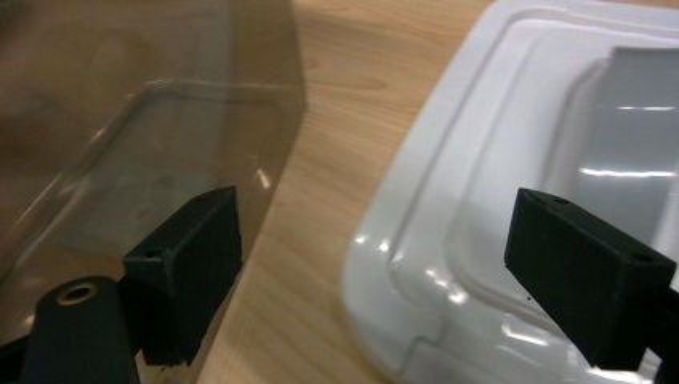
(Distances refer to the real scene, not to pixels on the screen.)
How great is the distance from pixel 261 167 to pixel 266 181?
0.034 feet

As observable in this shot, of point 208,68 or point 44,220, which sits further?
point 208,68

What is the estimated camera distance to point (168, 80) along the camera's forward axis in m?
0.233

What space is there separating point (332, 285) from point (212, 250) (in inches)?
2.97

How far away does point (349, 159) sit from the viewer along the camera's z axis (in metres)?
0.177

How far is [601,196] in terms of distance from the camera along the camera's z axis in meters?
0.131

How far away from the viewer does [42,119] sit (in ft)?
0.733

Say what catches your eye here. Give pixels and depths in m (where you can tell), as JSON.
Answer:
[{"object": "bin", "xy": [120, 135], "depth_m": 0.208}, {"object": "lid", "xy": [519, 183]}]

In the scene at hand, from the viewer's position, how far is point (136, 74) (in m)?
0.240

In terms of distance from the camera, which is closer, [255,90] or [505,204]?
[505,204]

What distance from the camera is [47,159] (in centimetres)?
20.3

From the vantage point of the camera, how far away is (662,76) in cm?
12.0

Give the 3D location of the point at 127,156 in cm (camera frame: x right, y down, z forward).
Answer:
(-12.1, -2.1, 19.8)

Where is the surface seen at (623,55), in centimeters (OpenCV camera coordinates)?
(10.8, -5.2, 13.0)

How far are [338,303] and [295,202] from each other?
0.174 ft

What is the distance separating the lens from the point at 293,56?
23.2 cm

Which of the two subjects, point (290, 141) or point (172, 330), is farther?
point (290, 141)

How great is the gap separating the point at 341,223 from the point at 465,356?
72mm
